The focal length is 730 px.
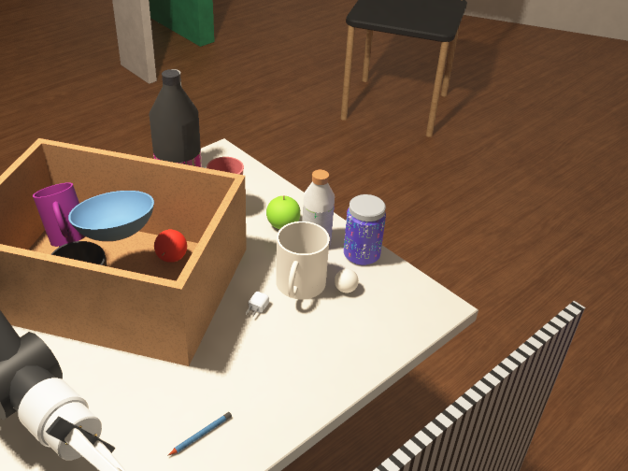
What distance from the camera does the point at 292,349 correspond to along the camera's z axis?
47.10 inches

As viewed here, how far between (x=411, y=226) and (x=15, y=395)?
187.4 cm

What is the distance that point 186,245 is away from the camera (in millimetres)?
1326

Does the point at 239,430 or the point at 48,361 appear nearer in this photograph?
the point at 48,361

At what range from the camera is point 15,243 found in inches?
51.21

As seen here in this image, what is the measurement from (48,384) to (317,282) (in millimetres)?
498

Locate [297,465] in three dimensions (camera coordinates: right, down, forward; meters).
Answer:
(-0.042, 0.589, 1.865)

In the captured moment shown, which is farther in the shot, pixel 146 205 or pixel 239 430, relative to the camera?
pixel 146 205

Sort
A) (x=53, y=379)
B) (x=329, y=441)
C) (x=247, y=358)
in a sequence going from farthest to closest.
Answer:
1. (x=329, y=441)
2. (x=247, y=358)
3. (x=53, y=379)

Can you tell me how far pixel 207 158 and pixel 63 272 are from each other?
0.59m

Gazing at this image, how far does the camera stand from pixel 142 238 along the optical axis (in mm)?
1388

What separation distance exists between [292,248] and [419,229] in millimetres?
1382

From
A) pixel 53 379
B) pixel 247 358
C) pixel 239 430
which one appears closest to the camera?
pixel 53 379

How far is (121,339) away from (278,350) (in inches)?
10.00

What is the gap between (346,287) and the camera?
4.198ft

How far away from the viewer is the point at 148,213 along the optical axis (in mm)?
1175

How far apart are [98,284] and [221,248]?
0.22 meters

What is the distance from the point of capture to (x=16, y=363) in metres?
0.97

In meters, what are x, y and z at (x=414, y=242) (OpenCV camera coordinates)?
(0.354, 0.025, 2.579)

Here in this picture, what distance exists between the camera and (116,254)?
1349 mm

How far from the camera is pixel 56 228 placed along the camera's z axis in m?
1.21

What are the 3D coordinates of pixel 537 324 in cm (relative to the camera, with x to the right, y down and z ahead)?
(70.0, 27.9, 229.8)
